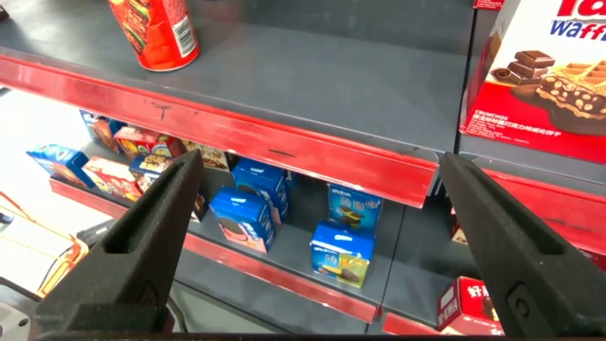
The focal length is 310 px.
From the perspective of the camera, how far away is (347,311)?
1.918ft

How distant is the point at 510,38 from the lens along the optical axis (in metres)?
0.17

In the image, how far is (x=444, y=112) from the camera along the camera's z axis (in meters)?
0.26

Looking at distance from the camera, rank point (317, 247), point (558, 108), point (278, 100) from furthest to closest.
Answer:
point (317, 247), point (278, 100), point (558, 108)

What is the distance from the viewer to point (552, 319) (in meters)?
0.07

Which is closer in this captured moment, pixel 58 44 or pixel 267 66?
pixel 267 66

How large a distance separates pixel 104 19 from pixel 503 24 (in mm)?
466

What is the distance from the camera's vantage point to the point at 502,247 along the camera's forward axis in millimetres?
84

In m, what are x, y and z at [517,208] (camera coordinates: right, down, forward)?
(0.062, 0.011, 0.088)

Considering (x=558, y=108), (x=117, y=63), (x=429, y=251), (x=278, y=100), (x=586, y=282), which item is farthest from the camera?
(x=429, y=251)

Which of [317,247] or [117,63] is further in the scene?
[317,247]

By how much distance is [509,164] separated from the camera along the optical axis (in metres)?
0.21

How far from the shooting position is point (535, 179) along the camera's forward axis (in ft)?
0.69

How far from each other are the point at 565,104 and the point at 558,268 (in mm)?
169

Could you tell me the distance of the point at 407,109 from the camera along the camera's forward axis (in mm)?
266

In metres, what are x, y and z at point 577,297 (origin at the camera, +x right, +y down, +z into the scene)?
(0.058, 0.027, 0.065)

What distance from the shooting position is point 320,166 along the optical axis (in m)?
0.27

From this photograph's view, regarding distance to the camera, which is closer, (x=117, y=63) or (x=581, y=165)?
(x=581, y=165)

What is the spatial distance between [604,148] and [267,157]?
0.24m

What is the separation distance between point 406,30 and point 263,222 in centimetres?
38.9

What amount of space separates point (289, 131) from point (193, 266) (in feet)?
2.70

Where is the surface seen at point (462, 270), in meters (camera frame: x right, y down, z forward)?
(0.303, 0.190, 0.579)

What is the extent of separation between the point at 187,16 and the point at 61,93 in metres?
0.20
